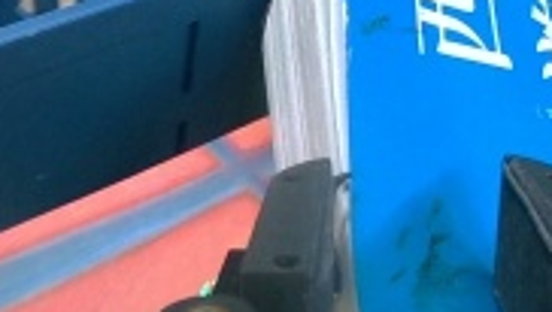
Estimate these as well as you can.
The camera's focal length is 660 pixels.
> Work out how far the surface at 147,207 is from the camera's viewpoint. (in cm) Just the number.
13.1
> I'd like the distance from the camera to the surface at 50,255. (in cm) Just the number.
12.0
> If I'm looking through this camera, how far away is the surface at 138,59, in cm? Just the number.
15.8
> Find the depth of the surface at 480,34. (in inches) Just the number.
5.5
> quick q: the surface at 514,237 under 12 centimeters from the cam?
yes
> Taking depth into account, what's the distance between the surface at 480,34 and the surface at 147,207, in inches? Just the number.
3.1
